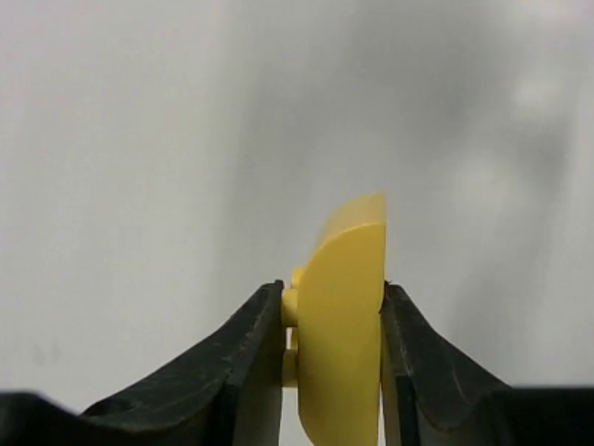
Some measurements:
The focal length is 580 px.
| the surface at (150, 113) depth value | 41.6 cm |
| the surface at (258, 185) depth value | 37.6 cm |
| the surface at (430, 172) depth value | 33.0 cm |
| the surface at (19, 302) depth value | 45.5 cm |
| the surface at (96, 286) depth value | 42.6 cm |
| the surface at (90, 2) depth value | 44.6 cm |
